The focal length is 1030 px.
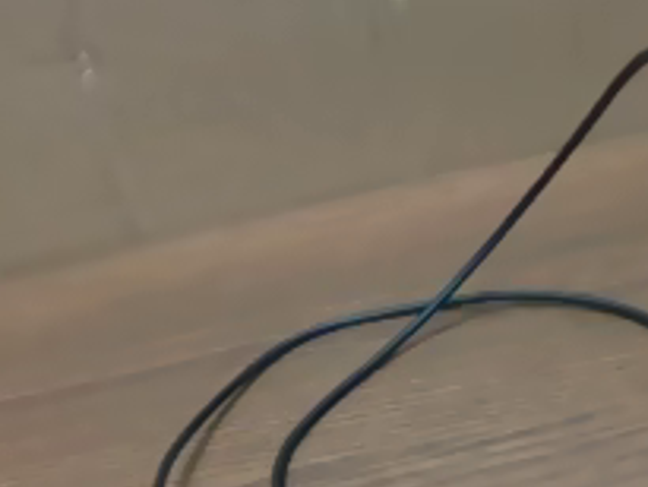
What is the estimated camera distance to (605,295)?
0.468 m

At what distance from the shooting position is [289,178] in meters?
0.640

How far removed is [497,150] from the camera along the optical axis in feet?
2.062

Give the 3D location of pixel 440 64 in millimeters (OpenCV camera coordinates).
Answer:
(69, -106, 608)

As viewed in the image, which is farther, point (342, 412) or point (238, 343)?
point (238, 343)

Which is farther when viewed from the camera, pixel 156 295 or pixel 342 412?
pixel 156 295

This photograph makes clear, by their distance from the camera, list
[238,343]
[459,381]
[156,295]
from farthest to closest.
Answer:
[156,295] > [238,343] > [459,381]

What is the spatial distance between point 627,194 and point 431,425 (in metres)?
0.206

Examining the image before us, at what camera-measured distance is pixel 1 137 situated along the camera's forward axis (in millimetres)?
633

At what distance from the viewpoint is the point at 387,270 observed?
0.540 m

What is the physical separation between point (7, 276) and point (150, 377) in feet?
0.662

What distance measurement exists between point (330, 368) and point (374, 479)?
86mm

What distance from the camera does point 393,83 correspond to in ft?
2.011

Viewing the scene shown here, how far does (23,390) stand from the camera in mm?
522

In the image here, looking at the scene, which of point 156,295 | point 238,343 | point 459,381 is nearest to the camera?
point 459,381

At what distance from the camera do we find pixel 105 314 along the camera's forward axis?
57.8 centimetres

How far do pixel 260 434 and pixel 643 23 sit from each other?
13.22 inches

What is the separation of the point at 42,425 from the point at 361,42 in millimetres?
283

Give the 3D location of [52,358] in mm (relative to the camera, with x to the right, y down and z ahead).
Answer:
(-145, 62, 546)

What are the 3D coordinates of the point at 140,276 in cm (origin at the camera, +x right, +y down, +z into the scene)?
(-11.0, 2.0, 61.4)

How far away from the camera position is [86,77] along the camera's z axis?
616mm

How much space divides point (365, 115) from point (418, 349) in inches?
7.83
